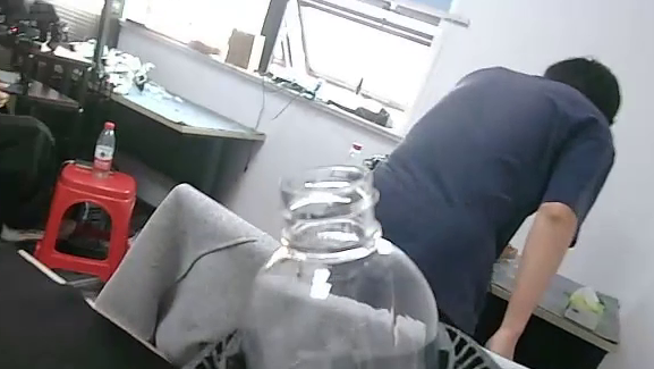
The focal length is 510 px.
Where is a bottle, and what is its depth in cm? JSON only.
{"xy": [341, 328], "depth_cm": 11.4}
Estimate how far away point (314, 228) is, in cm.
11.5
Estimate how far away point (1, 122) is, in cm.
125.9
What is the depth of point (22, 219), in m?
1.371
